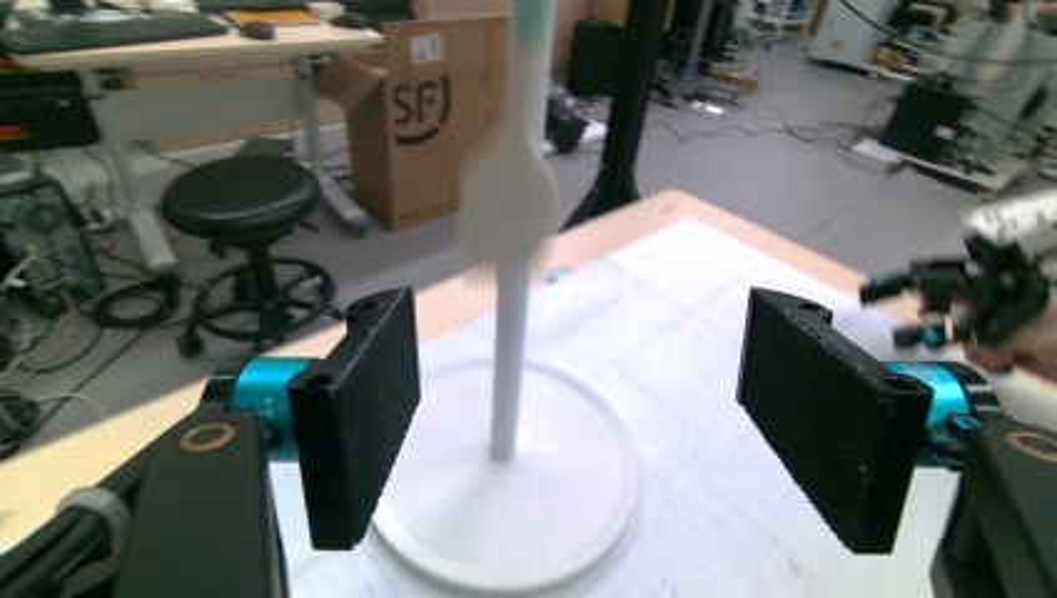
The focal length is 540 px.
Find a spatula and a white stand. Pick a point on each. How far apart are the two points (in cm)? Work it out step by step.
Spatula: at (507, 193), depth ≈ 27.7 cm
White stand: at (499, 526), depth ≈ 36.4 cm
Gap in the image plane ≈ 20.8 cm
Depth gap = 36.4 - 27.7 = 8.7 cm
Straight-line distance = √(gap in the image plane² + depth gap²) = √(20.8² + 8.7²) = 22.5 cm
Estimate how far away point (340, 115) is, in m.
2.717
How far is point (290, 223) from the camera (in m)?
1.130
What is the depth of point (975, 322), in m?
0.467
